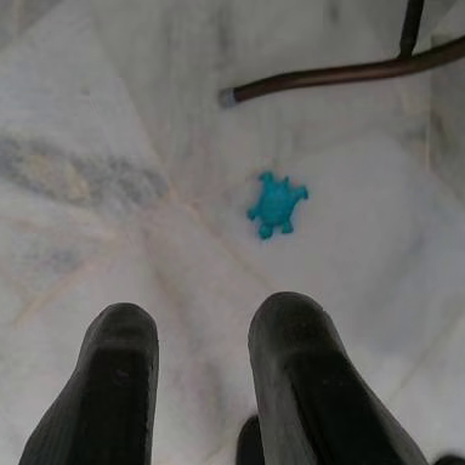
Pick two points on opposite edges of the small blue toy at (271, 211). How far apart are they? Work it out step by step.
True span ≈ 9.4 cm
Endpoints: (259, 238), (288, 176)
Span in the image = √((288 − 259)² + (238 − 176)²) = 68 px
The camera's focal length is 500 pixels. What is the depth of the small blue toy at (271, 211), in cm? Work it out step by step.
Depth = focal length × true span / span in the image = 500 × 9.4 / 68 = 69.1 cm
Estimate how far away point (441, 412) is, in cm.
66.1
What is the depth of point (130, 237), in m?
0.679
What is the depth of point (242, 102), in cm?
70.9
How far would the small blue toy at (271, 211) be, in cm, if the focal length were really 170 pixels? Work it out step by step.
Depth = focal length × true span / span in the image = 170 × 9.4 / 68 = 23.5 cm
